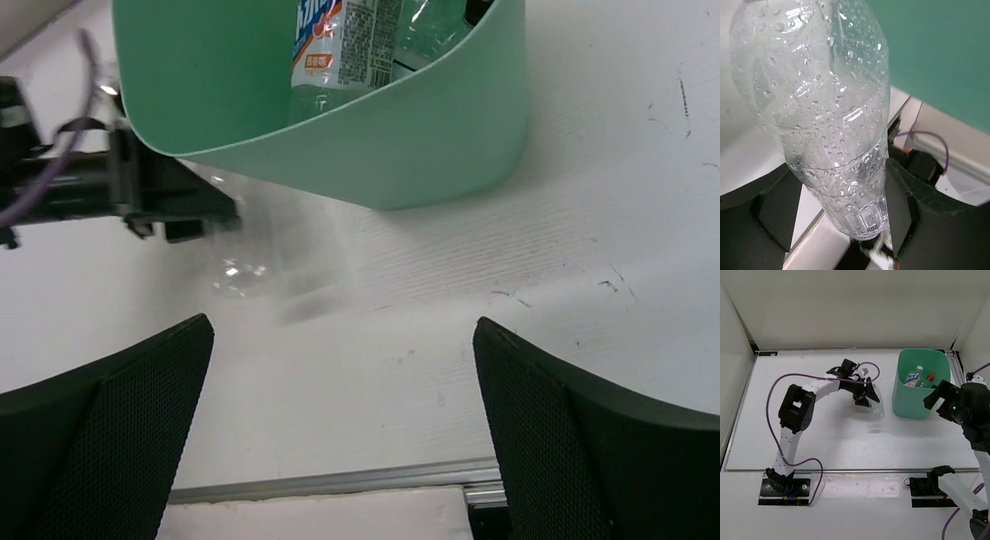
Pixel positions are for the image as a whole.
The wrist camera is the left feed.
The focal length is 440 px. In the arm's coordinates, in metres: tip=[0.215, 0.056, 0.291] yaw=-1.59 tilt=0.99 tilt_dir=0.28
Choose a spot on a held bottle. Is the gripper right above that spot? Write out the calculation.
Held bottle: pixel (241, 275)
Going straight down, the gripper lands at: (479, 305)
Offset right in the picture ~ -0.270 m
Offset up in the picture ~ 0.031 m
Picture right, in the arm's axes = (cos(yaw), sin(yaw)) = (cos(-1.59), sin(-1.59)) = (-0.019, -1.000)
Picture up, in the arm's axes = (-sin(yaw), cos(yaw)) = (1.000, -0.019)
Move = offset right * picture right + offset up * picture up = -0.270 * (-0.019, -1.000) + 0.031 * (1.000, -0.019) = (0.036, 0.269) m
Target = tip + move = (0.215, 0.056) + (0.036, 0.269) = (0.251, 0.325) m
Length of the move = sqrt(0.036**2 + 0.269**2) = 0.271 m
Lined up (within 0.02 m)? 0.271 >= 0.02, so no
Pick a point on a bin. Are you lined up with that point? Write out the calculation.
Bin: pixel (372, 135)
Going straight down, the gripper lands at: (479, 305)
Offset right in the picture ~ -0.014 m
Offset up in the picture ~ 0.087 m
Picture right, in the arm's axes = (cos(yaw), sin(yaw)) = (cos(-1.59), sin(-1.59)) = (-0.019, -1.000)
Picture up, in the arm's axes = (-sin(yaw), cos(yaw)) = (1.000, -0.019)
Move = offset right * picture right + offset up * picture up = -0.014 * (-0.019, -1.000) + 0.087 * (1.000, -0.019) = (0.087, 0.012) m
Target = tip + move = (0.215, 0.056) + (0.087, 0.012) = (0.302, 0.068) m
Length of the move = sqrt(0.087**2 + 0.012**2) = 0.088 m
Lined up (within 0.02 m)? 0.088 >= 0.02, so no
